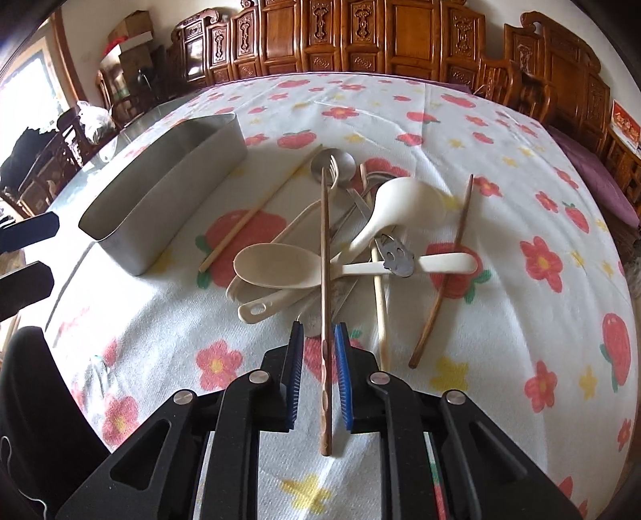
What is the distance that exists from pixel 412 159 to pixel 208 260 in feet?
0.735

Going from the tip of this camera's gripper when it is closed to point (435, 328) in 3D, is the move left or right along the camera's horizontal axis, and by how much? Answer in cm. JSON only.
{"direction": "right", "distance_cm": 6.9}

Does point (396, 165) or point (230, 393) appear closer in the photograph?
point (230, 393)

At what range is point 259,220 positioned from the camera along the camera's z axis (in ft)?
0.658

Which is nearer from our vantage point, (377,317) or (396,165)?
(377,317)

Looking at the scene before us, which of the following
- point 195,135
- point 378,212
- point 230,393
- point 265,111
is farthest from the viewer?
point 265,111

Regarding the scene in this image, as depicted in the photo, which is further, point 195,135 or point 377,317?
point 195,135

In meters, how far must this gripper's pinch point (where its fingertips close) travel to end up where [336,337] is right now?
0.021

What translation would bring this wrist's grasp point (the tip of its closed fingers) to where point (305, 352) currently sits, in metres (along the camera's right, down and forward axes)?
(-0.009, 0.011, 0.008)

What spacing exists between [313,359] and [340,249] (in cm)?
8.0

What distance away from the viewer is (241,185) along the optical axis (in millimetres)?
233

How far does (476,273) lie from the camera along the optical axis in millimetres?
152

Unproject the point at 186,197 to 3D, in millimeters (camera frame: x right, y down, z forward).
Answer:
(-126, -69, 204)

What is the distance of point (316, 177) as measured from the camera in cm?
22.2

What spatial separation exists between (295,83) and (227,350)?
0.600 metres

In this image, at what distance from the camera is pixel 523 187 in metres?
0.202

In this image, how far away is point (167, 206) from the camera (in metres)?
0.184

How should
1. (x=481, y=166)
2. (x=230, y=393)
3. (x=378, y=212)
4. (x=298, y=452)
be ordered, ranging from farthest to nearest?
(x=481, y=166) > (x=378, y=212) > (x=298, y=452) > (x=230, y=393)

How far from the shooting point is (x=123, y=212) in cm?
23.0

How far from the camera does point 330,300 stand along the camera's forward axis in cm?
15.2

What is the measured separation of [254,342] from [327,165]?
0.549 ft

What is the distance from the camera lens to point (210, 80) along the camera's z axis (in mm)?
1166

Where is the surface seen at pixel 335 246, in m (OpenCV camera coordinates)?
(0.011, -0.017, 0.176)

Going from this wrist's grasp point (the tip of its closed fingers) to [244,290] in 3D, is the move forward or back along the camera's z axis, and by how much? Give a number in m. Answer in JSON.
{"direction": "forward", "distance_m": 0.034}

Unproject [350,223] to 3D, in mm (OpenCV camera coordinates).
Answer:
(24, -36, 187)

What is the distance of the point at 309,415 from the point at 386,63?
4.334 feet

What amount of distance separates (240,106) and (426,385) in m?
0.541
